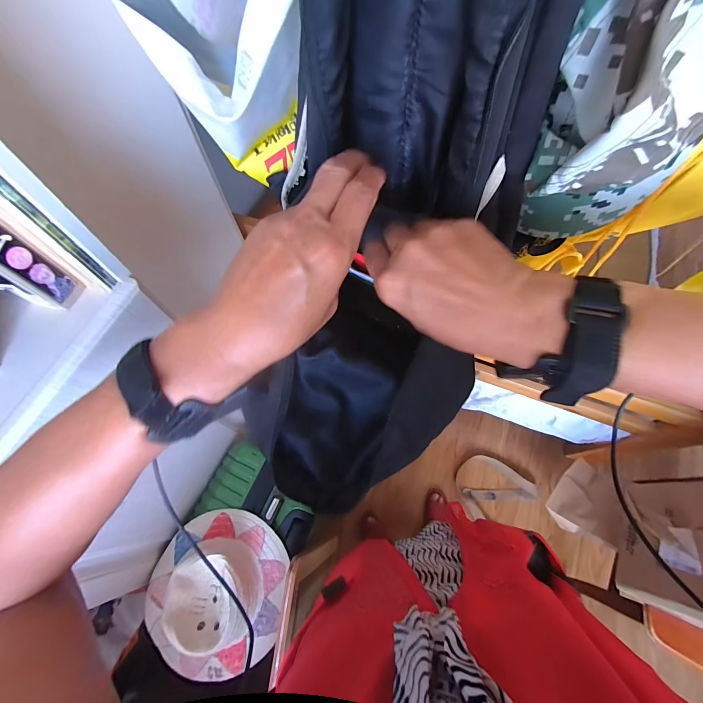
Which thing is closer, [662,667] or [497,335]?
[497,335]

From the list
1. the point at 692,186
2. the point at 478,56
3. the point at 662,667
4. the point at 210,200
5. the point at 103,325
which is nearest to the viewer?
the point at 478,56

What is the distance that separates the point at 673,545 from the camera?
0.70 meters

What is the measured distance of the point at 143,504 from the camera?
0.59m

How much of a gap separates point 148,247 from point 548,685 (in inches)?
26.42

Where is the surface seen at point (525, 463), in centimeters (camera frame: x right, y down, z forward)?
(69.8, 45.1, 129.7)

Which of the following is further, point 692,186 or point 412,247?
point 692,186

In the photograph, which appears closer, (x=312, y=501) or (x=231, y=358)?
(x=231, y=358)

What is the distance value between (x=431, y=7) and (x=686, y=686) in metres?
1.78

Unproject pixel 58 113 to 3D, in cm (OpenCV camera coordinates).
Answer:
(-32.9, -26.8, 36.3)

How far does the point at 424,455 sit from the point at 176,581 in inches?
38.88

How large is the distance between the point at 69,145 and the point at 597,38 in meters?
0.51

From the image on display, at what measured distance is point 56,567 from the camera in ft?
0.63

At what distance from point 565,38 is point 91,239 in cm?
43.3

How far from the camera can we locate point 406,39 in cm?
19.5

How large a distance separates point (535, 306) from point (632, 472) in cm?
158.3

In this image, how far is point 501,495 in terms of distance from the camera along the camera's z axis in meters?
1.23

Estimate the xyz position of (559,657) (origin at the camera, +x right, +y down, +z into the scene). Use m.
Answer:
(0.145, 0.214, 0.225)

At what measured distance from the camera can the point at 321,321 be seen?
0.21m

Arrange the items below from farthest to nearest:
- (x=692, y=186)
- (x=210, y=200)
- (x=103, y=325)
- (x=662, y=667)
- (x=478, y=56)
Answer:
(x=662, y=667), (x=210, y=200), (x=103, y=325), (x=692, y=186), (x=478, y=56)

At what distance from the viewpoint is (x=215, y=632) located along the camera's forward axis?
1.813 feet

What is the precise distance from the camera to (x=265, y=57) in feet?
0.71

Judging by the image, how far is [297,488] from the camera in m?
0.28
